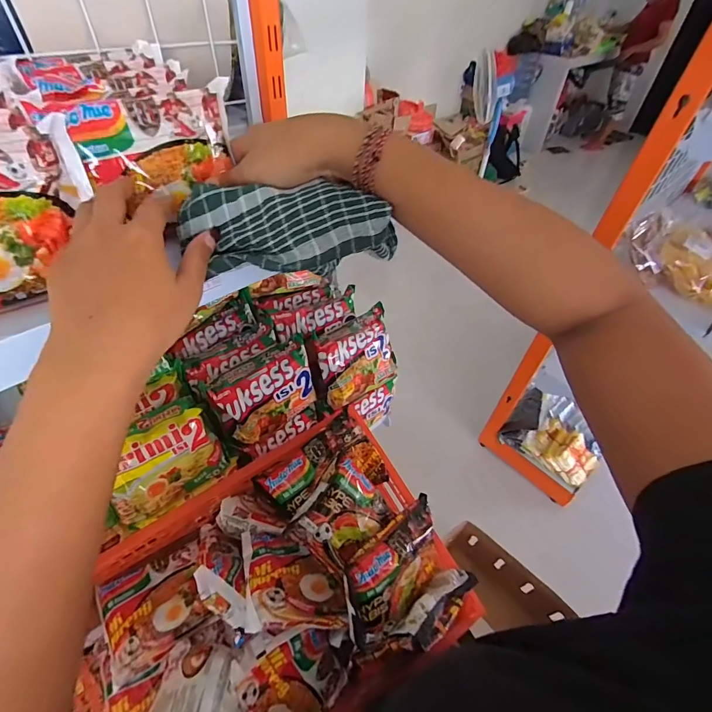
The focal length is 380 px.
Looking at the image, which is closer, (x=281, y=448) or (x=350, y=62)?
(x=281, y=448)

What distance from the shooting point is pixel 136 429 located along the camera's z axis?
44.0 cm

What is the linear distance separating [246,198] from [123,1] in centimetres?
30.5

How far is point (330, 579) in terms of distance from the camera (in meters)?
0.42

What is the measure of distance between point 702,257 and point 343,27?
198.7 cm

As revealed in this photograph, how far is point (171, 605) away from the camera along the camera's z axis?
434 mm

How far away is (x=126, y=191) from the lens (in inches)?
10.06

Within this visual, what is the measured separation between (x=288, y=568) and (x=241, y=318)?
34.7 cm

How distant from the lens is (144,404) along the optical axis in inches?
18.56

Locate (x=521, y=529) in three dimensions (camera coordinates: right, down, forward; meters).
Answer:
(0.669, 0.700, 1.545)

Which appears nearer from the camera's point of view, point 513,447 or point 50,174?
point 50,174

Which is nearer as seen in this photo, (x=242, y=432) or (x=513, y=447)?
(x=242, y=432)

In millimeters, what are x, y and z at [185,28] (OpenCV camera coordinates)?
(-190, -365, 427)

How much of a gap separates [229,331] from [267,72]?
34.4 cm

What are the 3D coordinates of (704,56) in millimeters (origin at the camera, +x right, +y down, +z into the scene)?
(624, -537, 687)

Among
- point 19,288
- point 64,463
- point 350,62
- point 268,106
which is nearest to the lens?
point 64,463

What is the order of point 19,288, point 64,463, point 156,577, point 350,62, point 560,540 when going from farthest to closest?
1. point 350,62
2. point 560,540
3. point 156,577
4. point 19,288
5. point 64,463

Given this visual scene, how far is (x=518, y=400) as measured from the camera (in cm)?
133.7

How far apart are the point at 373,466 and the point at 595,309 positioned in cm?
29.8

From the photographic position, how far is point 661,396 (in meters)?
0.23

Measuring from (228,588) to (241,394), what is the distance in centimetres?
20.8

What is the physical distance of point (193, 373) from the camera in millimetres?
498

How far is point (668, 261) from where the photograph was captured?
907 mm
